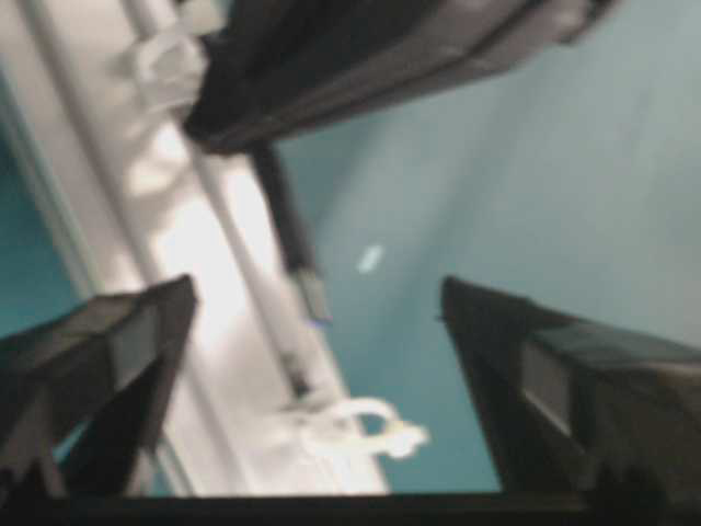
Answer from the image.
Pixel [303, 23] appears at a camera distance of 0.14 m.
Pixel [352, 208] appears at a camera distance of 0.28 m.
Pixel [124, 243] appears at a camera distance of 0.20 m.
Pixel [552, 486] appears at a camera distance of 0.12 m.
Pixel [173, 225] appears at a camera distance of 0.21 m.
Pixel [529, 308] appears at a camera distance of 0.13 m.
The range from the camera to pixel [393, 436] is 0.18 m.
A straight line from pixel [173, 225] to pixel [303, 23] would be 0.09 m long.
